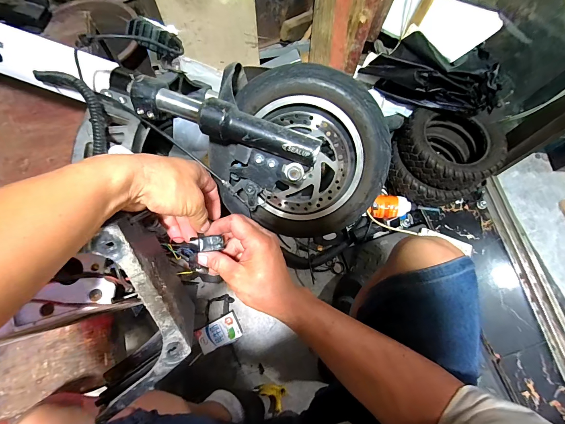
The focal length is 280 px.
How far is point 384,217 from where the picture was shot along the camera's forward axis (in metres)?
0.843

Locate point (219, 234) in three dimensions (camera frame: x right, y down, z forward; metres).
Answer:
(-0.082, 0.029, 0.367)

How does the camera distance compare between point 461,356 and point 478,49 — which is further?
point 478,49

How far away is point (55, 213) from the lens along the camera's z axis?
189 millimetres

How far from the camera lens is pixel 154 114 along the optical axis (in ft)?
1.112

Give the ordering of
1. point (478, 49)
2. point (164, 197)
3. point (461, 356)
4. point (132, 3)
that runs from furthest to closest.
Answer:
point (132, 3)
point (478, 49)
point (461, 356)
point (164, 197)

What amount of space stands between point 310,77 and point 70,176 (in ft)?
0.906

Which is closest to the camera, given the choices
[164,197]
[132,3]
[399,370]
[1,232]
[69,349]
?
[1,232]

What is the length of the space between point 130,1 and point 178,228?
1253 millimetres

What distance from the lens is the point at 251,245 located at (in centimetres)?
34.6

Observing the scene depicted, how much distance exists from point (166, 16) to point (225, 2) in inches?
5.90

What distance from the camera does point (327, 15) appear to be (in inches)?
29.85

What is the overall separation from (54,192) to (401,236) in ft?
2.667

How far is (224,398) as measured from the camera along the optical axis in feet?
2.011

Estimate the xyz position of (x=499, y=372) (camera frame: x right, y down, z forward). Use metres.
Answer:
(0.546, 0.404, 0.703)

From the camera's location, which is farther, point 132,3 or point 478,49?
point 132,3

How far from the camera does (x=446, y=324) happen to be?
35.5 cm

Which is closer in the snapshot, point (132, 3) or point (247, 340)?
point (247, 340)

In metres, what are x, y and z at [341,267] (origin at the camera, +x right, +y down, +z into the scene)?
(0.179, 0.169, 0.848)

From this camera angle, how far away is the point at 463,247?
2.591ft

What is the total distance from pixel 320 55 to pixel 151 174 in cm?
70.3

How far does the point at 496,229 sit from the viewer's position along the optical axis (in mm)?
831

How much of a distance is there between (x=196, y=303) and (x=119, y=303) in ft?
1.776
